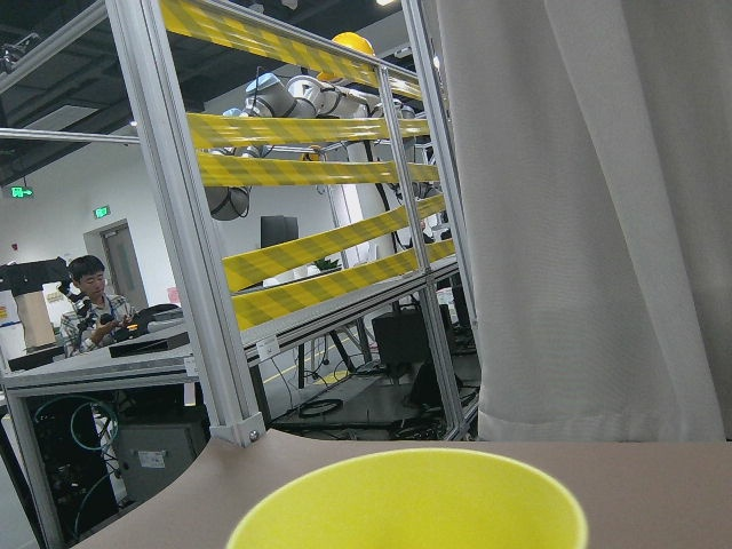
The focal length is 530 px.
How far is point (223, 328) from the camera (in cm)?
45.7
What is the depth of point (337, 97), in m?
2.128
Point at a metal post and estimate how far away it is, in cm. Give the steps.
Position in the image: (141, 39)
Edges: (162, 226), (209, 214)
Size in the image = sqrt((209 - 162)^2 + (226 - 214)^2) = 49 px
True size: about 3.9 cm
Distance = focal length * true size / size in the image = 530 * 3.9 / 49 = 42.2 cm
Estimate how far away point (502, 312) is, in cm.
93.1
